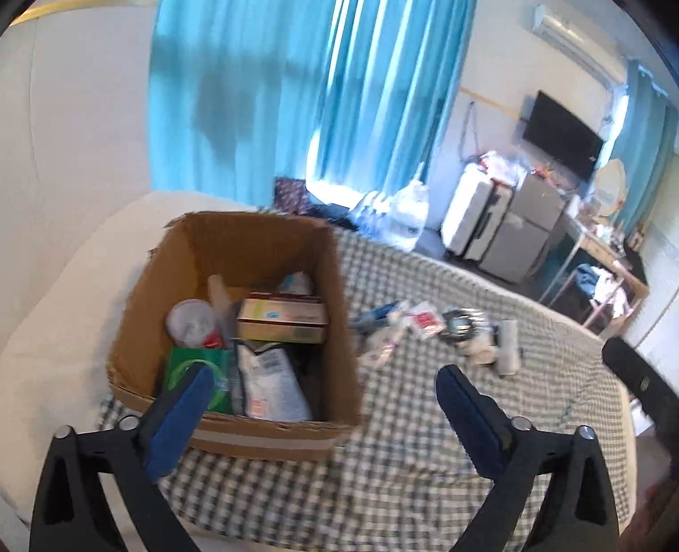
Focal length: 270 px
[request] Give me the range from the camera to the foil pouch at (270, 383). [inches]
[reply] Depth: 11.0 inches.
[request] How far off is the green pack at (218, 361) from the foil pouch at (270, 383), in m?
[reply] Close to 0.062 meters.
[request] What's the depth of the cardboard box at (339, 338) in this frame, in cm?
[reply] 27.9 centimeters.
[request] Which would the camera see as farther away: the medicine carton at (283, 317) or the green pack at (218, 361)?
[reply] The medicine carton, by depth.
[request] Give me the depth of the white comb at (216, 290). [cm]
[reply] 39.1 centimeters, roughly.
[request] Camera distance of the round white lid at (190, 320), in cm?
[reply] That's 28.8 centimeters.
